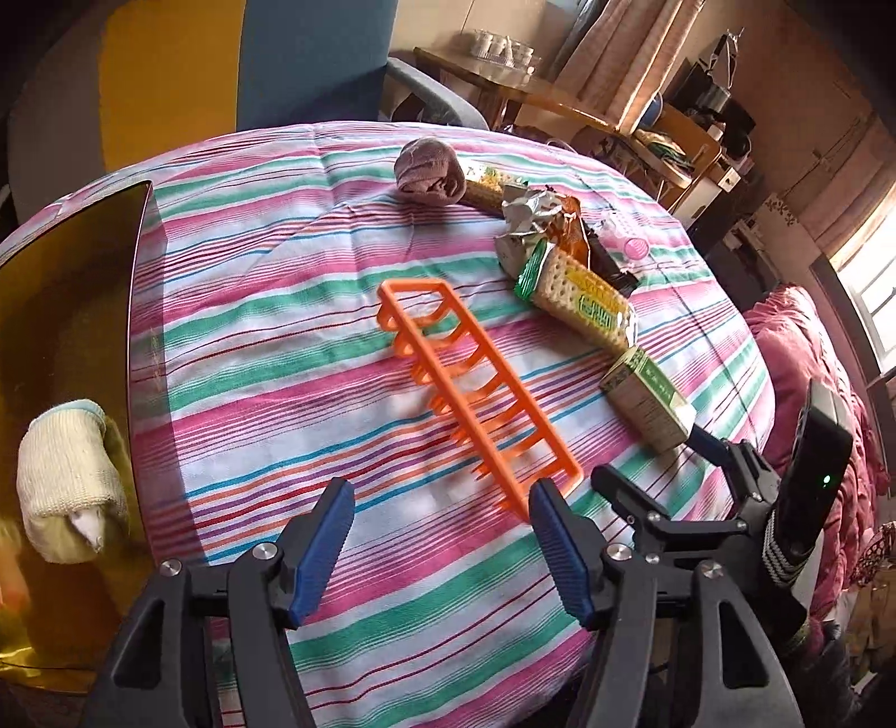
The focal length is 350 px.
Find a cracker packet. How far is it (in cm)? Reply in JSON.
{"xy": [555, 281], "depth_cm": 20.9}
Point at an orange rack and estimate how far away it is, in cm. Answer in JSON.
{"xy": [412, 342], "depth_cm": 16.5}
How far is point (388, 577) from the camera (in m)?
0.133
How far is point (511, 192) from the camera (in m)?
0.252
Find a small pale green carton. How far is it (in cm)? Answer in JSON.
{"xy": [636, 385], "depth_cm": 19.6}
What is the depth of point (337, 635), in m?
0.114
